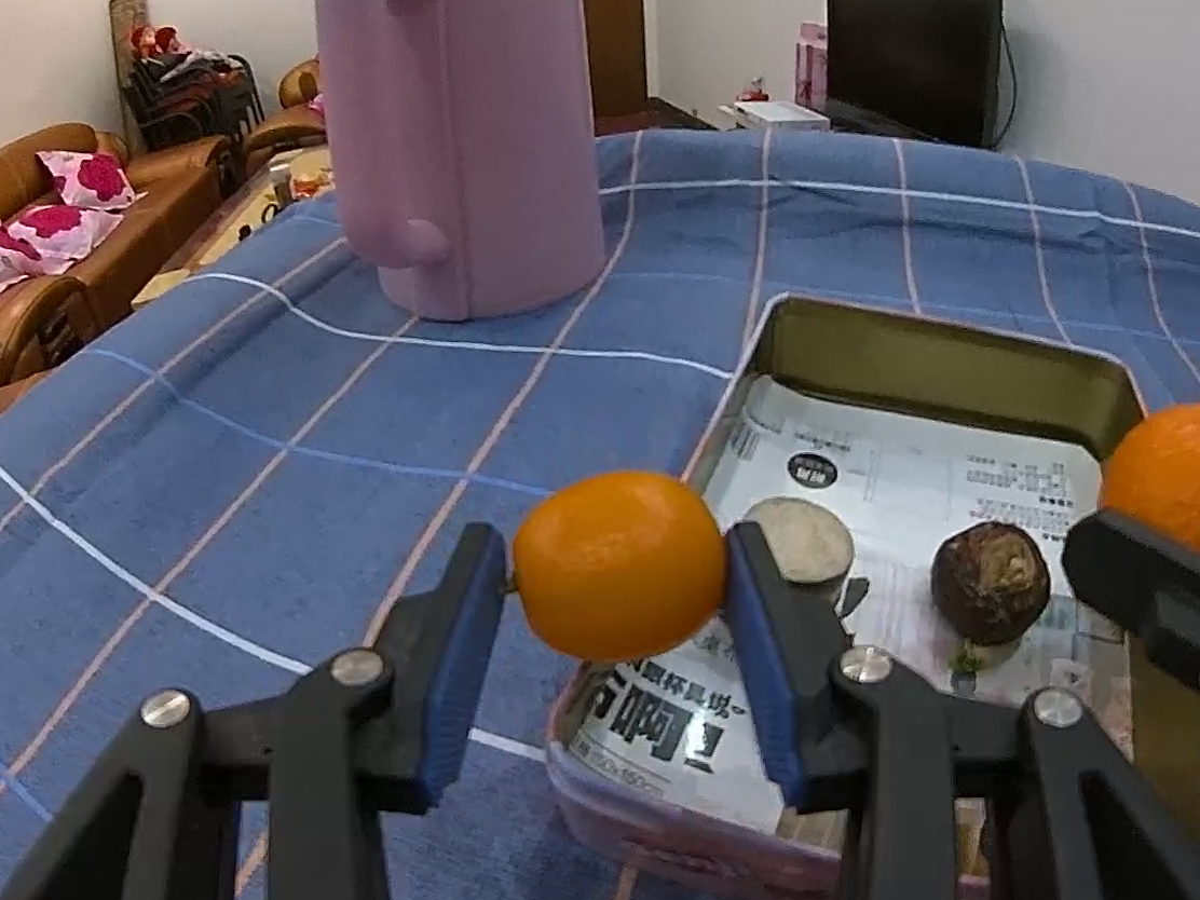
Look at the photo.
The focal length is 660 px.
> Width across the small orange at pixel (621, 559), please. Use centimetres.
3.6 cm
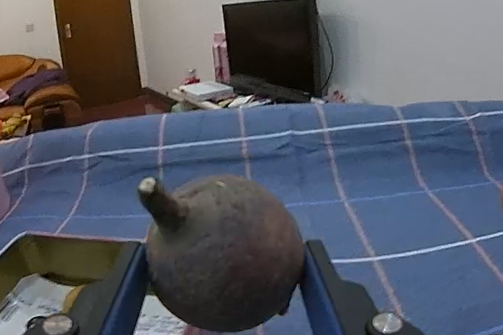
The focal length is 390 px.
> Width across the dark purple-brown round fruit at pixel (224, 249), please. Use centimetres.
4.4 cm
